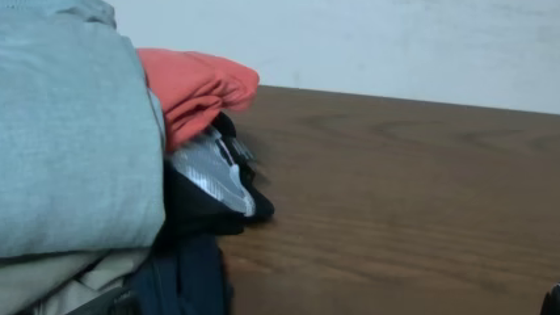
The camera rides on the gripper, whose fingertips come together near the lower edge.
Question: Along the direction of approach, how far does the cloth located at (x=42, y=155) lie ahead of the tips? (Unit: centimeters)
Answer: approx. 11.5 centimetres

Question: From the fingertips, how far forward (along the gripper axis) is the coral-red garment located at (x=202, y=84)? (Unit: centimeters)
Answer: approx. 24.0 centimetres

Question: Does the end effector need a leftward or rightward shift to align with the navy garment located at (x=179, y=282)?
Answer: left

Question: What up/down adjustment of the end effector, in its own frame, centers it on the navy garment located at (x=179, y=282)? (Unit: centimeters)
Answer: 11.1 centimetres down

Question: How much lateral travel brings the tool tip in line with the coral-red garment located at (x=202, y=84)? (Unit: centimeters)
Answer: 10.6 centimetres left

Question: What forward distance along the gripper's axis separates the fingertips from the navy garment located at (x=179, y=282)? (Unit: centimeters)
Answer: approx. 12.8 centimetres

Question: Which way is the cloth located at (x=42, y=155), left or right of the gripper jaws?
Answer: left

